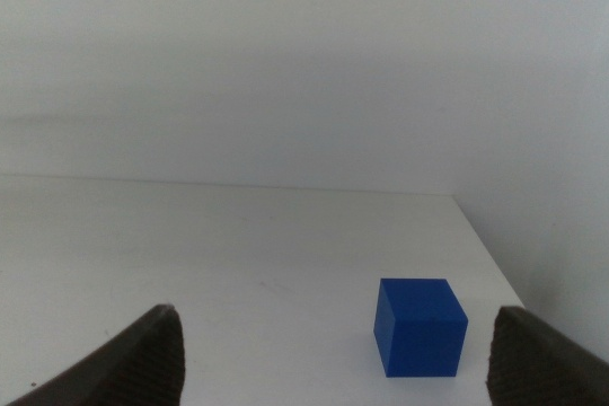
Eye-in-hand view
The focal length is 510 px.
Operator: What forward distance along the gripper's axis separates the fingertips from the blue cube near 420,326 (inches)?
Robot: about 7.3 in
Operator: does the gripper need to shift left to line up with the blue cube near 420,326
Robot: no
